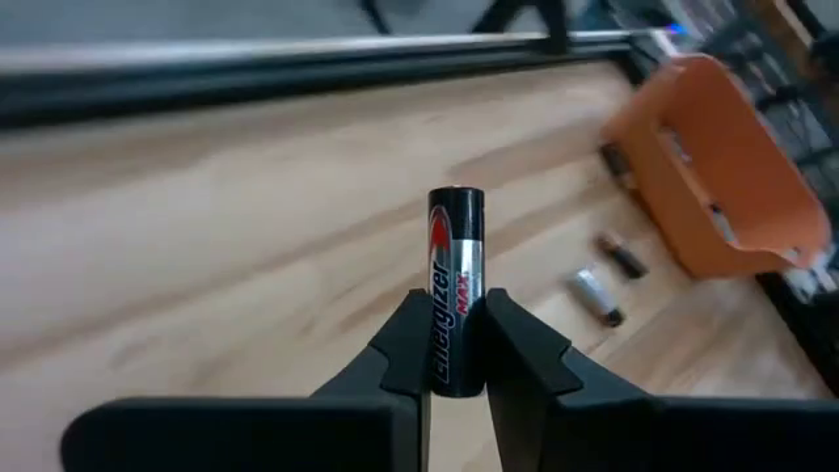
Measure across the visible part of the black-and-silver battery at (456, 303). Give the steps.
Physical size: about 4.5 cm
Edge pixels: (456, 188), (456, 396)
Size in pixels = 396 - 188 = 208 px
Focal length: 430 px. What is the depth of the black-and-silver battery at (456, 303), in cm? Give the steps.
Distance from the camera = focal length * physical size / size in pixels = 430 * 4.5 / 208 = 9.3 cm
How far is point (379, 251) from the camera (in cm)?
24.5
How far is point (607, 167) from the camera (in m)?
0.396
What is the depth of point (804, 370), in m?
0.427
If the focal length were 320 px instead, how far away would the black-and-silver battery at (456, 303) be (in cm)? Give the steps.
Distance from the camera = focal length * physical size / size in pixels = 320 * 4.5 / 208 = 6.9 cm
